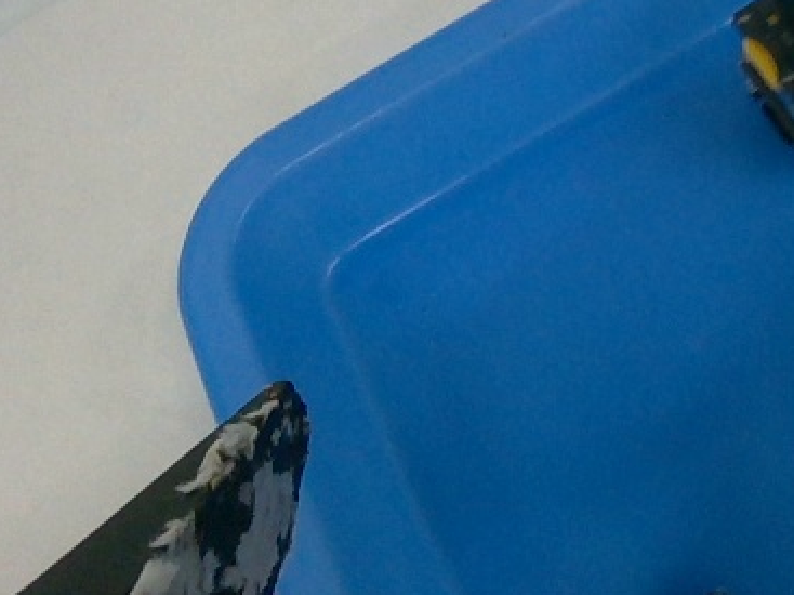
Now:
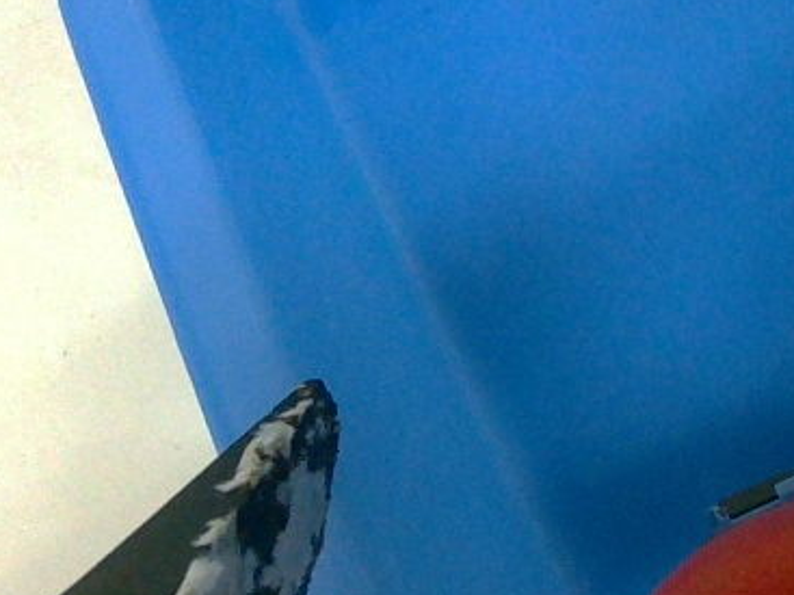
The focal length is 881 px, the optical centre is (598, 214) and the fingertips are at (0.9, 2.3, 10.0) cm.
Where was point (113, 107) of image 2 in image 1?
[208, 360]
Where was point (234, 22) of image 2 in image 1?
[291, 308]
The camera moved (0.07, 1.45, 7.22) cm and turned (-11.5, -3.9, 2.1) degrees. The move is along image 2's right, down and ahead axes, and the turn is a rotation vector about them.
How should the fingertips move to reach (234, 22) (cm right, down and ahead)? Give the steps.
Same point in image 1: (291, 308)
Lens distortion: small
With the camera's turn undone = (291, 308) rotated by (11.5, 3.9, -2.1) degrees = (358, 140)
Disparity in x = 358 − 234 = 124 px
Pixels from centre = 358 − 598 = -240 px
Depth = (focal length × move right − pixels from centre × move ahead) / disparity = (881 × 0.07 − (-240) × 7.22) / 124 = (61.67 − (-1732.8)) / 124 = 1794.47 / 124 = 14.5 cm
Right of the camera = (x − centre x) × depth / focal length = (234 − 598) × 14.5 / 881 = -6.0 cm
Down from the camera = (y − centre y) × depth / focal length = (22 − 214) × 14.5 / 881 = -3.2 cm
Offset = (right, down, depth) − fingertips = (-6.0, -3.2, 14.5) − (0.9, 2.3, 10.0) = (-6.9, -5.5, 4.5) cm
Between the fingers? no
